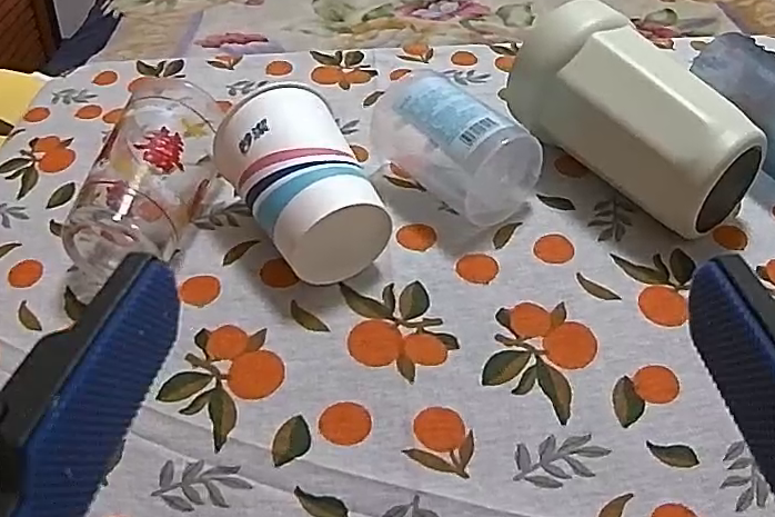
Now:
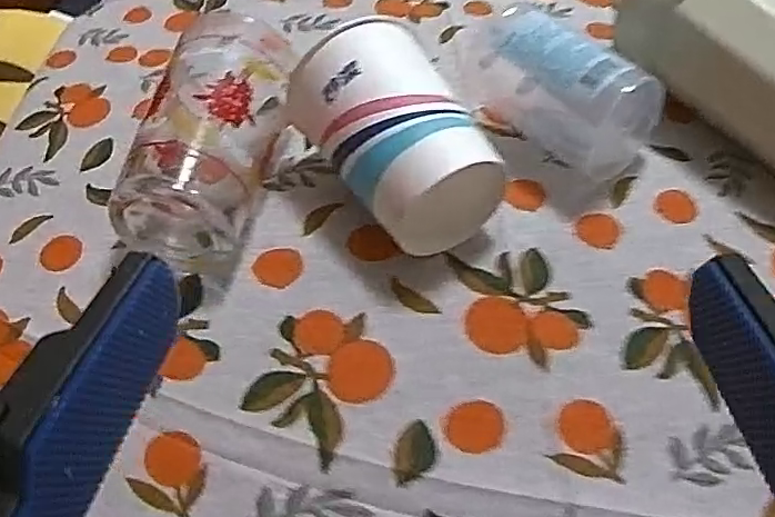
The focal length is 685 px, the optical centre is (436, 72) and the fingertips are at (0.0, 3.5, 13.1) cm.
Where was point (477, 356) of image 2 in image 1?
[355, 367]
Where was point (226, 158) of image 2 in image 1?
[158, 199]
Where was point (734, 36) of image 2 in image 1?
[608, 96]
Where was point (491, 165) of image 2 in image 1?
[369, 207]
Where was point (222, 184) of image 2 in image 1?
[158, 221]
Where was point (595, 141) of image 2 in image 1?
[471, 190]
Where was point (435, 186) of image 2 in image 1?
[318, 223]
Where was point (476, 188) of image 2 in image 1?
[361, 228]
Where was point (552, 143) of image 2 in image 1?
[445, 194]
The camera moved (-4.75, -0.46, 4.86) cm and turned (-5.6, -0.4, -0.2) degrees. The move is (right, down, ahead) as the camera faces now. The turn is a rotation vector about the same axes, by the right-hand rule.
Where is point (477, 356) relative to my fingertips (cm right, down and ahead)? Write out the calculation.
In image 1: (355, 367)
Lens distortion: too large to triangulate
Estimated depth ≈ 23.1 cm
Right of the camera ≈ 1.5 cm
Down from the camera ≈ 10.2 cm
From the fingertips = (right, down, depth) - fingertips = (1.5, 10.2, 23.1) - (0.0, 3.5, 13.1) = (1.5, 6.7, 10.0) cm
Between the fingers? no
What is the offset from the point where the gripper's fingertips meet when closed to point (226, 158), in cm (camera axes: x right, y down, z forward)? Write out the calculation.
In image 1: (158, 199)
Lens distortion: too large to triangulate
Estimated depth ≈ 25.1 cm
Right of the camera ≈ -8.0 cm
Down from the camera ≈ 3.3 cm
From the fingertips = (right, down, depth) - fingertips = (-8.0, 3.3, 25.1) - (0.0, 3.5, 13.1) = (-8.0, -0.2, 12.0) cm
Between the fingers? no
